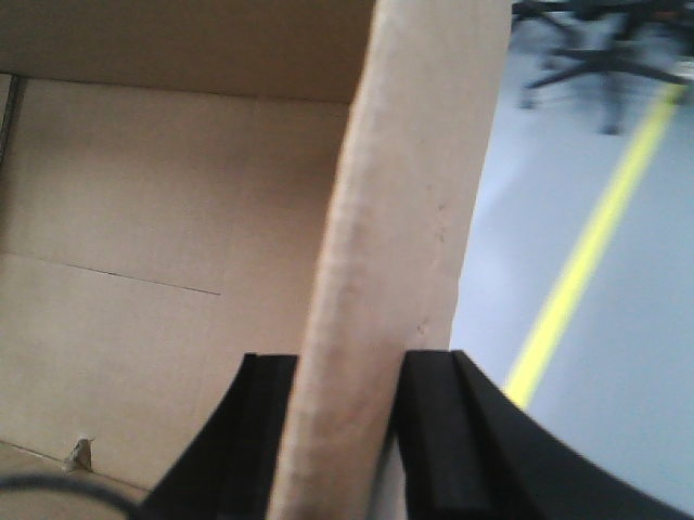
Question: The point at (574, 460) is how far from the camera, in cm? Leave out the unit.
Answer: 7.3

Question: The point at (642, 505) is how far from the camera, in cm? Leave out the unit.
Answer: 6.3

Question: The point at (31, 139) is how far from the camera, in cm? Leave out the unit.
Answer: 39.7

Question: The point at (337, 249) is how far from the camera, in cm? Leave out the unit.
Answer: 8.2

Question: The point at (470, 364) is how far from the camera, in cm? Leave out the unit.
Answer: 10.1

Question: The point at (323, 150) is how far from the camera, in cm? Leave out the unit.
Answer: 33.6

